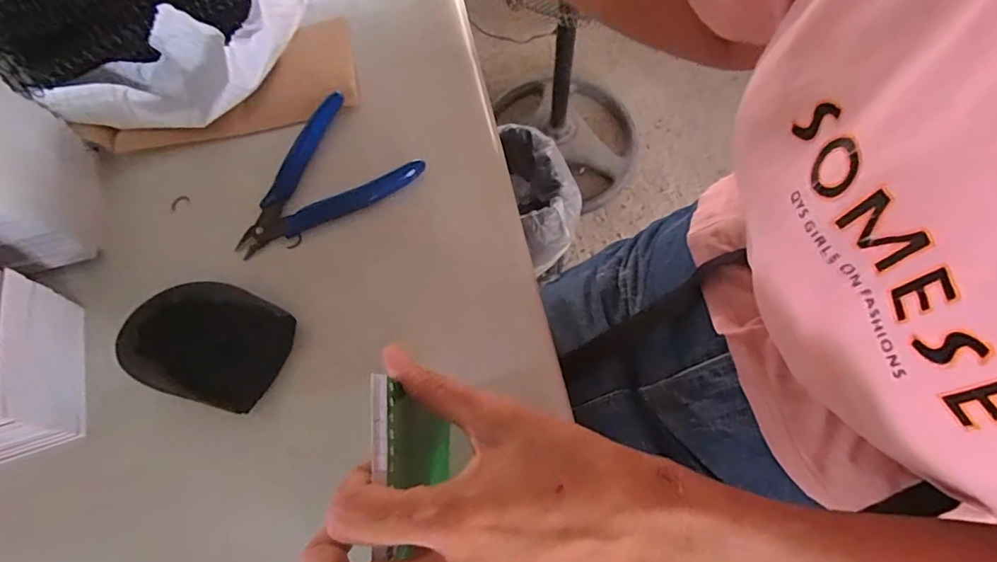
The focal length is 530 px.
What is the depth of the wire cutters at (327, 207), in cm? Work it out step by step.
Edge pixels: (236, 249), (425, 163)
Physical size ≈ 13.6 cm
Size in pixels = √((425 − 236)² + (249 − 163)²) = 208 px
Depth = focal length × physical size ÷ size in pixels = 530 × 13.6 ÷ 208 = 34.7 cm
